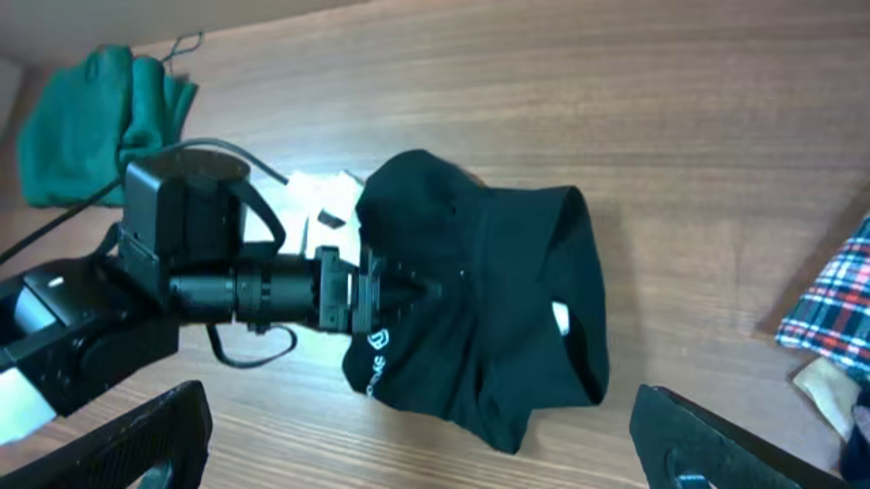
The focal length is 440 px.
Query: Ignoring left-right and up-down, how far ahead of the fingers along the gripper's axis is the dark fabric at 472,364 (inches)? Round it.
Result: I'd say 9 in.
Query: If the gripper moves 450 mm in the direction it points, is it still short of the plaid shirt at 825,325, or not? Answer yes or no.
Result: no
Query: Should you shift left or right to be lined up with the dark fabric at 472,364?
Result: Right, as far as I can tell.
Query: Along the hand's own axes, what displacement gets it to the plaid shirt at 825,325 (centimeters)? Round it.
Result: Using the gripper's own axes, the move from the fingertips to the plaid shirt at 825,325 is 28 cm to the right, 11 cm down and 19 cm forward.
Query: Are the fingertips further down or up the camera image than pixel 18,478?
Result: The fingertips are further up in the camera image.
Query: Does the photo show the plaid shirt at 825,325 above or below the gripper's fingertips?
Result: The plaid shirt at 825,325 appears above the gripper's fingertips in the photo.
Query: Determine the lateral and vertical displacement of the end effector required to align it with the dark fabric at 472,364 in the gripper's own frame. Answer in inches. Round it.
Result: Move the gripper 1 in to the right and 7 in down.
